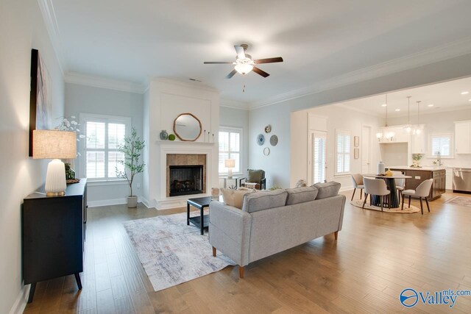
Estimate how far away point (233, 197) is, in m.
2.811
